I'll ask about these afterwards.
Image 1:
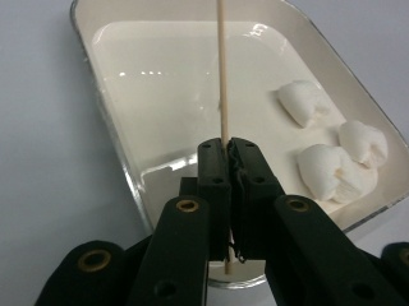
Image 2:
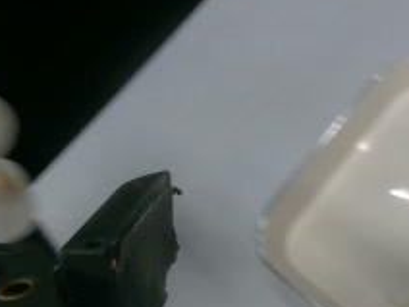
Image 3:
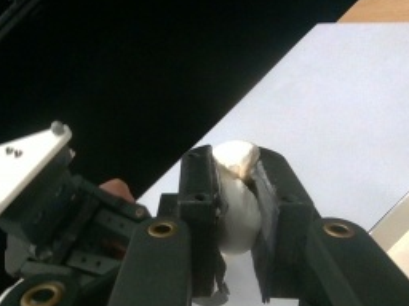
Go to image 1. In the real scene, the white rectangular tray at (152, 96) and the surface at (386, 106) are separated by 0.172 m, point to point.
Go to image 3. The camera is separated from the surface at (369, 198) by 0.273 m.
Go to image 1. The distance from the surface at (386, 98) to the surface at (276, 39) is 0.095 m.
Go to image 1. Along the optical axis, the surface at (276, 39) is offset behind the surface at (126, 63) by 0.055 m.
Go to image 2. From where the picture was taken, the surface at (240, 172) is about 0.290 m away.
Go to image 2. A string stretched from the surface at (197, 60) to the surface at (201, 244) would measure 0.225 m.
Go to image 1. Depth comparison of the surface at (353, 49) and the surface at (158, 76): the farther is the surface at (353, 49).
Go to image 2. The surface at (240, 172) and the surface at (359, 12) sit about 0.158 m from each other.
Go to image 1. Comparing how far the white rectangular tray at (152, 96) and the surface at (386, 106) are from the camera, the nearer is the white rectangular tray at (152, 96).
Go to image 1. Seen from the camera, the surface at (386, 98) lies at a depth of 0.208 m.
